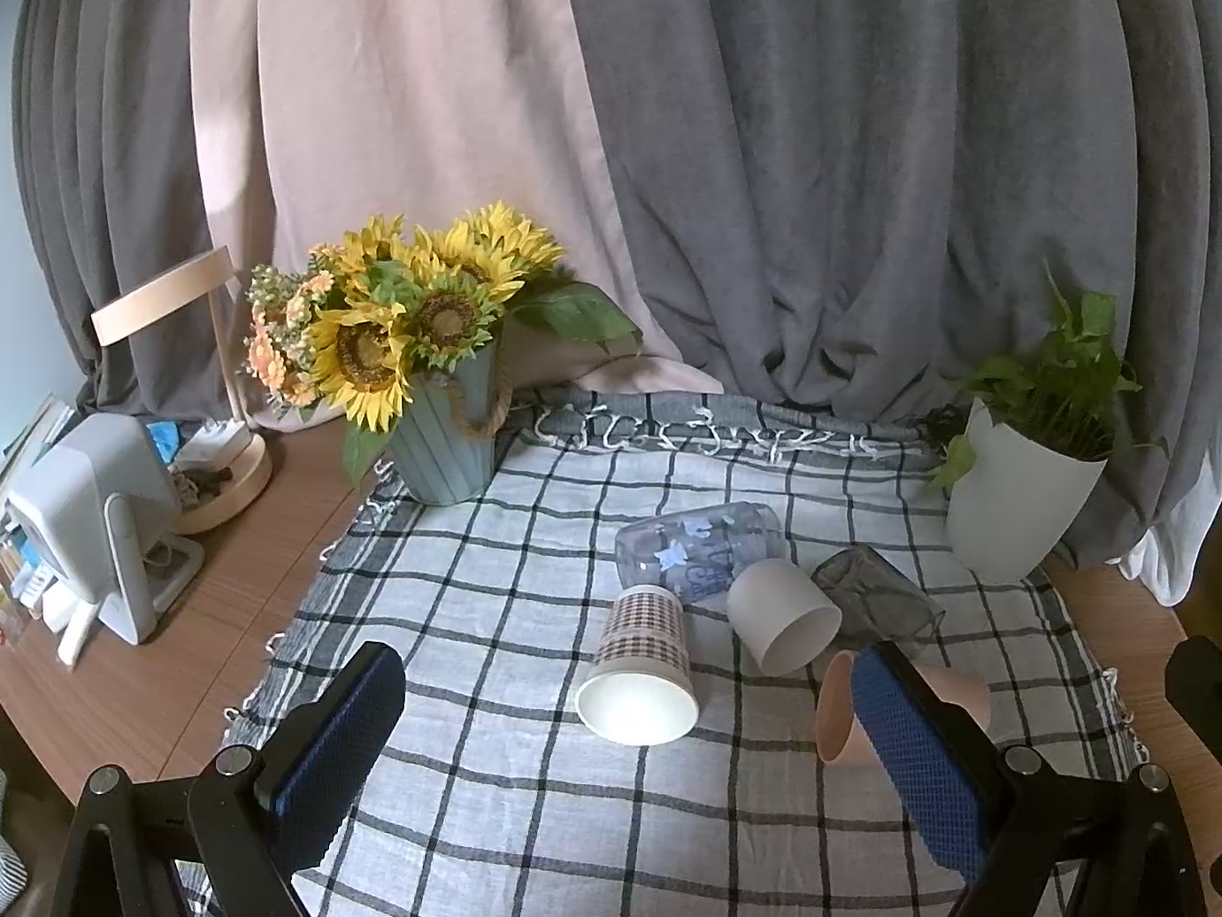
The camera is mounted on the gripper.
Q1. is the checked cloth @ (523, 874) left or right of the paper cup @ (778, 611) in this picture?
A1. Left.

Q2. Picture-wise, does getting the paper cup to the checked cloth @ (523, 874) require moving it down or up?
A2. Down.

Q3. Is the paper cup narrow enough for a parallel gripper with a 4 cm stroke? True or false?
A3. False.

